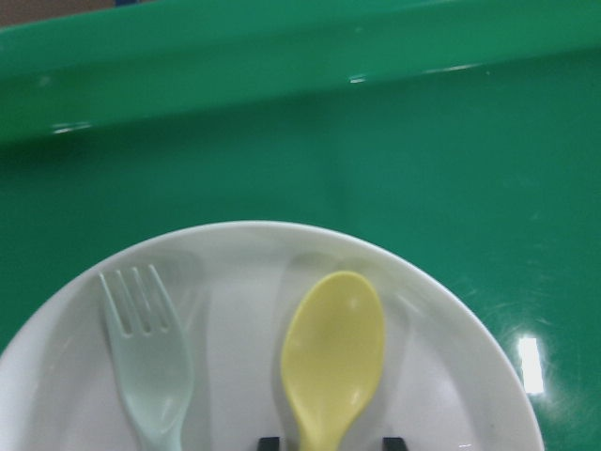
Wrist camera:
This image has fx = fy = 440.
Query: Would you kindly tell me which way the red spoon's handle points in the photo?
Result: The spoon is yellow; its handle points down.
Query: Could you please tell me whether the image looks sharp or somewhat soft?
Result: Somewhat soft and blurry.
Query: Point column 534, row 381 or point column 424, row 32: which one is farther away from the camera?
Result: Point column 534, row 381.
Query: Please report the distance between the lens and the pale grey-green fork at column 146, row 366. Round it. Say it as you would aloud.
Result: Fourteen centimetres.
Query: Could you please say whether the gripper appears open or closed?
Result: It appears open.
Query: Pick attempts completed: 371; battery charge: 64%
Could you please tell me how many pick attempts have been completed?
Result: So far, 371 pick attempts have been completed.
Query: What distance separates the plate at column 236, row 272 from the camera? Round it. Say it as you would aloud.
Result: Fifteen centimetres.
